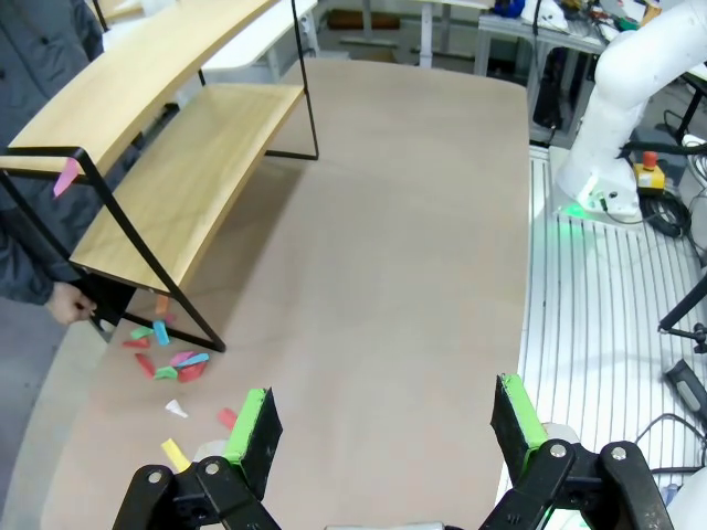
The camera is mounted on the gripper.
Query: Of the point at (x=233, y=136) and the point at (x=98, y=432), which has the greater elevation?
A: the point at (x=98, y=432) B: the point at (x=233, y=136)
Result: B
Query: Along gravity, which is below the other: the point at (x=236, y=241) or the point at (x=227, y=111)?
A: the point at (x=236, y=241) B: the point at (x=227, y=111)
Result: A
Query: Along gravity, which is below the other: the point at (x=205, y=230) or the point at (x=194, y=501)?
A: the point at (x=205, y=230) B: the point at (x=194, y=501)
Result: A
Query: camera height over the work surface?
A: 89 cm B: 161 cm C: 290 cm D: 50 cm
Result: D
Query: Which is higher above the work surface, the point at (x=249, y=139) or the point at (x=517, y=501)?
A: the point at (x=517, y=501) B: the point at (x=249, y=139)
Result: A
